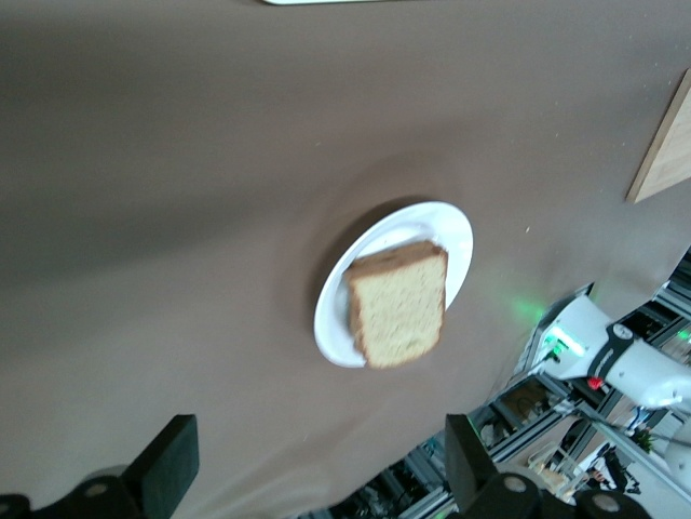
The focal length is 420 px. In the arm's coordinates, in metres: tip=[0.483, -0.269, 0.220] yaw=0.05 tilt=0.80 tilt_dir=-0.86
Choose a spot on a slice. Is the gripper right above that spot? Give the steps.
Slice: pixel (396, 285)
Where the gripper would land: (173, 189)
Error right in the picture ≈ 0.177 m
Error up in the picture ≈ -0.146 m
Picture right, in the arm's axes = (cos(yaw), sin(yaw)) = (cos(0.05), sin(0.05)) = (0.999, 0.050)
Picture up, in the arm's axes = (-sin(yaw), cos(yaw)) = (-0.050, 0.999)
Move = error right · picture right + error up · picture up = 0.177 · (0.999, 0.050) + (-0.146) · (-0.050, 0.999) = (0.184, -0.137) m
Target = tip + move = (0.483, -0.269) + (0.184, -0.137) = (0.667, -0.406) m
Length of the move = √(0.184² + (-0.137)²) = 0.229 m
Lined up (within 0.02 m)? 0.229 ≥ 0.02, so no
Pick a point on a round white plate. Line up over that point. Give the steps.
Round white plate: pixel (437, 222)
Where the gripper would land: (173, 189)
Error right in the picture ≈ 0.258 m
Error up in the picture ≈ -0.114 m
Picture right, in the arm's axes = (cos(yaw), sin(yaw)) = (cos(0.05), sin(0.05)) = (0.999, 0.050)
Picture up, in the arm's axes = (-sin(yaw), cos(yaw)) = (-0.050, 0.999)
Move = error right · picture right + error up · picture up = 0.258 · (0.999, 0.050) + (-0.114) · (-0.050, 0.999) = (0.263, -0.101) m
Target = tip + move = (0.483, -0.269) + (0.263, -0.101) = (0.746, -0.370) m
Length of the move = √(0.263² + (-0.101)²) = 0.282 m
Lined up before moving (within 0.02 m)? 0.282 ≥ 0.02, so no
